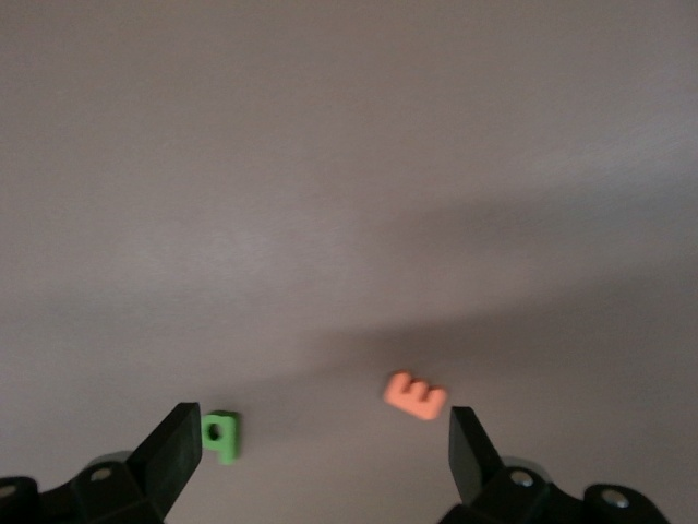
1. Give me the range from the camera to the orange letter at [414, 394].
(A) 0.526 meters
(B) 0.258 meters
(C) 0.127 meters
B
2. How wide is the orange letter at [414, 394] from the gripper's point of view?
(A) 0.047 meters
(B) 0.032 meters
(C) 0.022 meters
C
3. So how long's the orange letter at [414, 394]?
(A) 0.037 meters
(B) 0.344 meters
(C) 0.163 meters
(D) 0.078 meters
A
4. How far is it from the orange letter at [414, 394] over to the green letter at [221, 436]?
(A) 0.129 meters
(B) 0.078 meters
A
